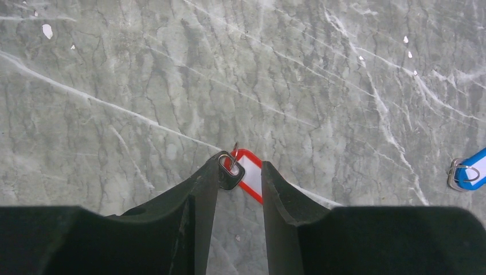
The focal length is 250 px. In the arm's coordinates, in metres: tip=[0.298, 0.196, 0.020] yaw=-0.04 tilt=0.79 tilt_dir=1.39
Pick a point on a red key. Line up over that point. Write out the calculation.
Red key: pixel (250, 173)
Spot straight below the gripper: (235, 162)
Error right in the image ≈ 0.010 m
Error up in the image ≈ -0.008 m
Image right, in the arm's axes = (cos(yaw), sin(yaw)) = (cos(-0.04), sin(-0.04)) = (0.999, -0.040)
Image up, in the arm's axes = (-sin(yaw), cos(yaw)) = (0.040, 0.999)
Move = error right * image right + error up * image up = 0.010 * (0.999, -0.040) + (-0.008) * (0.040, 0.999) = (0.010, -0.008) m
New position = tip + move = (0.298, 0.196) + (0.010, -0.008) = (0.308, 0.188) m
Distance to move = sqrt(0.010^2 + (-0.008)^2) = 0.013 m
Lined up before moving (within 0.02 m)? 0.013 < 0.02, so yes
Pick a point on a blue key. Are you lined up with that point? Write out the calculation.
Blue key: pixel (471, 172)
Spot straight below the gripper: (235, 162)
Error right in the image ≈ 0.177 m
Error up in the image ≈ -0.011 m
Image right, in the arm's axes = (cos(yaw), sin(yaw)) = (cos(-0.04), sin(-0.04)) = (0.999, -0.040)
Image up, in the arm's axes = (-sin(yaw), cos(yaw)) = (0.040, 0.999)
Move = error right * image right + error up * image up = 0.177 * (0.999, -0.040) + (-0.011) * (0.040, 0.999) = (0.176, -0.018) m
New position = tip + move = (0.298, 0.196) + (0.176, -0.018) = (0.474, 0.178) m
Distance to move = sqrt(0.176^2 + (-0.018)^2) = 0.177 m
Lined up (within 0.02 m)? 0.177 >= 0.02, so no
